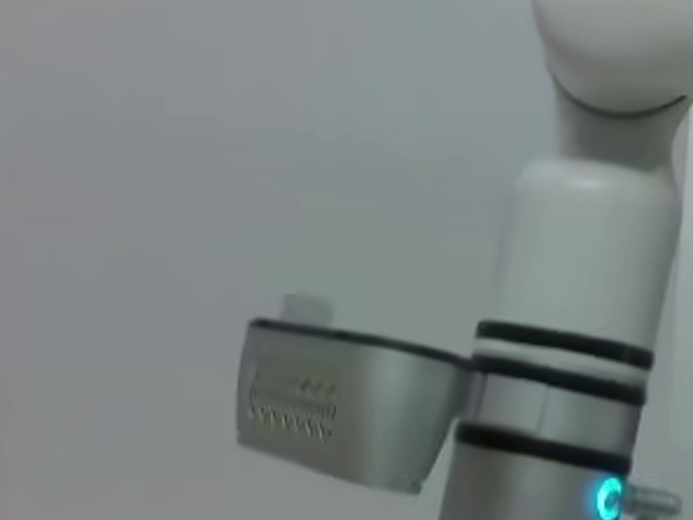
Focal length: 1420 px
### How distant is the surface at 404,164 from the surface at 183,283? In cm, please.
about 14.5 centimeters

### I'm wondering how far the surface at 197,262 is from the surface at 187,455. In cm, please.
about 11.4 centimeters

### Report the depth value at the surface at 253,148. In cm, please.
about 81.3 centimeters

